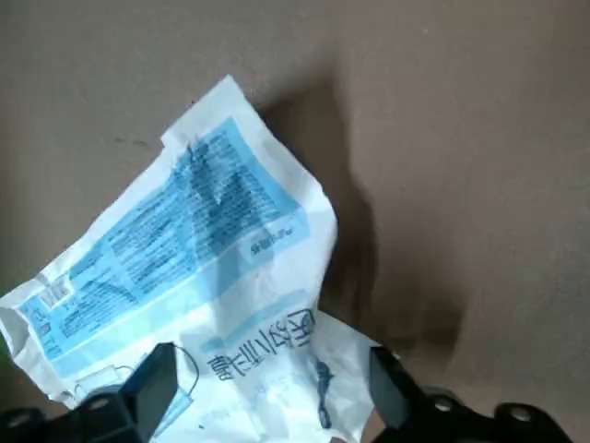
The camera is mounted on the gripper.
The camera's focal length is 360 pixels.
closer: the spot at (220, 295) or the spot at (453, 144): the spot at (453, 144)
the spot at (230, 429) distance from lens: 0.16 m
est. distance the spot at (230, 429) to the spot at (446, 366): 0.10 m
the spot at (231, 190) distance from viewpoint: 0.12 m
